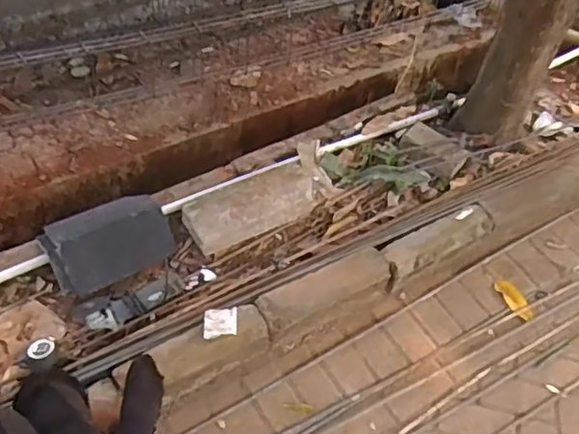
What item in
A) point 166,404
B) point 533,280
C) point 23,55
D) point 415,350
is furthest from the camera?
point 23,55

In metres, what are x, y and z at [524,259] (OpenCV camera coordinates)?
(0.730, 0.133, 1.881)

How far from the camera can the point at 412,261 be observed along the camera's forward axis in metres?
1.726

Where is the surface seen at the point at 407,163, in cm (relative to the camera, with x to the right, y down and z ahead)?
(37.0, -16.8, 189.7)

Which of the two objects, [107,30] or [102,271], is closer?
[102,271]

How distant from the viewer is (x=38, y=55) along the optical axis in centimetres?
223.7

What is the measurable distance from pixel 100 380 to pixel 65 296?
0.959 ft

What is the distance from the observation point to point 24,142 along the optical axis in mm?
2109

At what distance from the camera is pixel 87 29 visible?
2333mm

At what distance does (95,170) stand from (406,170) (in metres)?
1.077

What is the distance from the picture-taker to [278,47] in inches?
98.11

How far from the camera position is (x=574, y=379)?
1.644 m

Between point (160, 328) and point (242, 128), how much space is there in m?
1.022

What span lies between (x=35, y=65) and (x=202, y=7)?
2.330 ft

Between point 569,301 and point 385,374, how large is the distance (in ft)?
2.085

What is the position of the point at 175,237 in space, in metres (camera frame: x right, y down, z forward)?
(-0.331, 0.060, 1.751)

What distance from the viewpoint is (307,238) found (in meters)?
1.773

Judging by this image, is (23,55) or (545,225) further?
(23,55)

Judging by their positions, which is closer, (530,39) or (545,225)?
(530,39)

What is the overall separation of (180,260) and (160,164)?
0.701m

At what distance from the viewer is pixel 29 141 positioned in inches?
83.53

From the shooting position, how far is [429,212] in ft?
6.000

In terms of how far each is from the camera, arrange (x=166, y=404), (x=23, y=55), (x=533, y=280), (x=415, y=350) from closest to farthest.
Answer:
(x=166, y=404)
(x=415, y=350)
(x=533, y=280)
(x=23, y=55)
